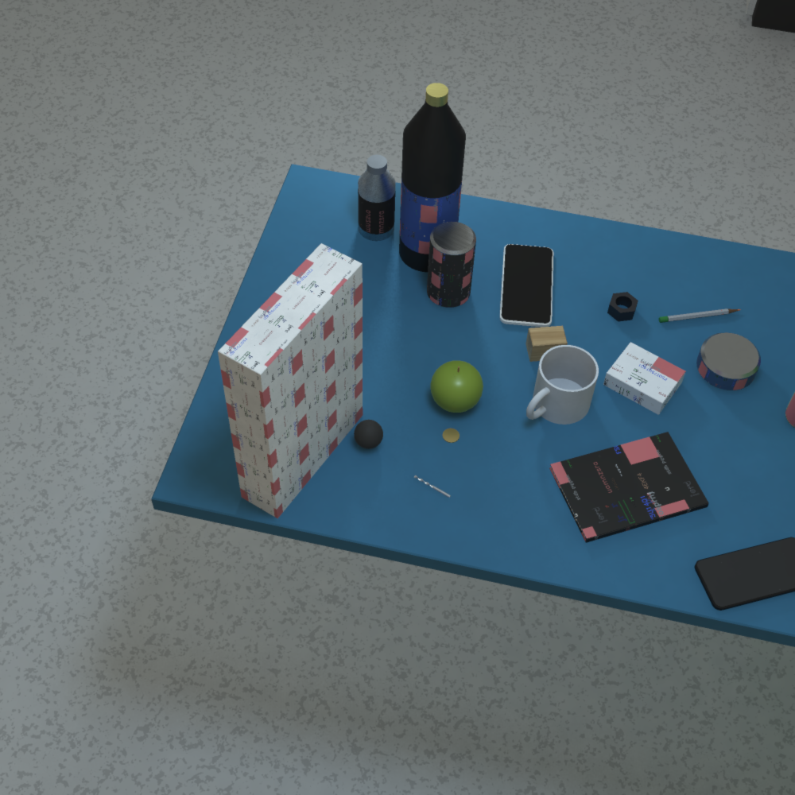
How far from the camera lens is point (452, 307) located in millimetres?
1734

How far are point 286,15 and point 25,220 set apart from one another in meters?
1.05

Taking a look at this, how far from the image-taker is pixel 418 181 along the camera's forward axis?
5.375 ft

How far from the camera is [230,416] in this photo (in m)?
1.38

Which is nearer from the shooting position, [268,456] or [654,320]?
[268,456]

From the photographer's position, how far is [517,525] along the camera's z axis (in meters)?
1.52

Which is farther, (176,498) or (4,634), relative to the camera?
(4,634)

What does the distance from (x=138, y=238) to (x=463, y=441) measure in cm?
154.2

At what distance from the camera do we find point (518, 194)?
3.00m

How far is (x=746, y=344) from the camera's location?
5.460 ft

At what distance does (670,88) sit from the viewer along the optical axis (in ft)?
10.72

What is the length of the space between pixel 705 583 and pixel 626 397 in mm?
303

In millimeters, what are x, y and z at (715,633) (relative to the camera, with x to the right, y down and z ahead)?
(625, 462, 2278)

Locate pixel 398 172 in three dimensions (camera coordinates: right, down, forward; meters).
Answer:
(0.003, -0.587, 3.037)

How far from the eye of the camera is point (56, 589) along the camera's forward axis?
2.30 metres

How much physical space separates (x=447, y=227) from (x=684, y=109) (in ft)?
5.89

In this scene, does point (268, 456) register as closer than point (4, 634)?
Yes
